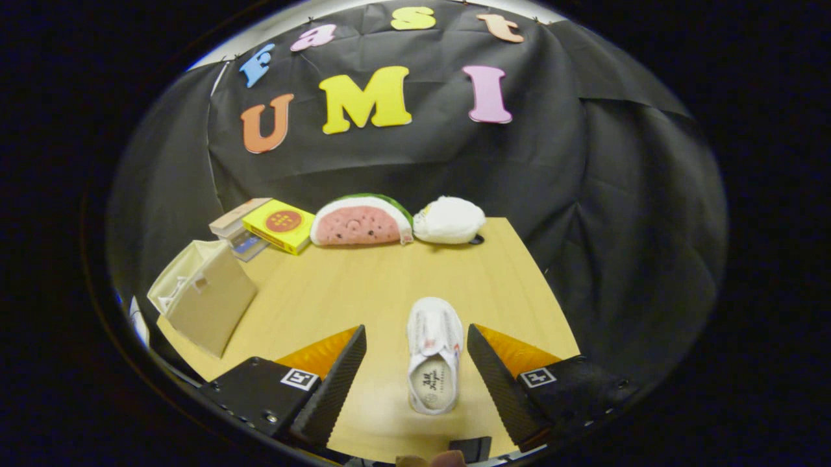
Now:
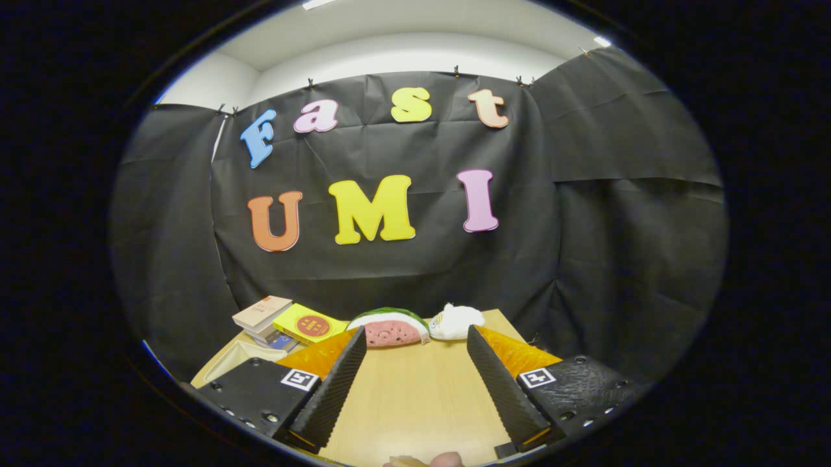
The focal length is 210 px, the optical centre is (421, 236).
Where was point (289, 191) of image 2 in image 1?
[281, 95]
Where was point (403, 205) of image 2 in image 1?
[398, 92]
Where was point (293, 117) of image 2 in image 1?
[291, 43]
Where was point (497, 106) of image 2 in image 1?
[510, 27]
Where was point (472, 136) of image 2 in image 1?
[482, 43]
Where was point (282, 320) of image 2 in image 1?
[252, 217]
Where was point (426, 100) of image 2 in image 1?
[429, 14]
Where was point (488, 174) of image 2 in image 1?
[500, 72]
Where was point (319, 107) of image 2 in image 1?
[317, 31]
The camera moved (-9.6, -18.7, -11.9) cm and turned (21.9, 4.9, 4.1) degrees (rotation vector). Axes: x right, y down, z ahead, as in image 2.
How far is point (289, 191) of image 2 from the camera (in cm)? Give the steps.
In image 1: (281, 95)
Lens distortion: too large to triangulate
Estimated depth ≈ 82.3 cm
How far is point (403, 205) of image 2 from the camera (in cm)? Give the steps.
In image 1: (398, 92)
Lens distortion: too large to triangulate
Estimated depth ≈ 87.2 cm
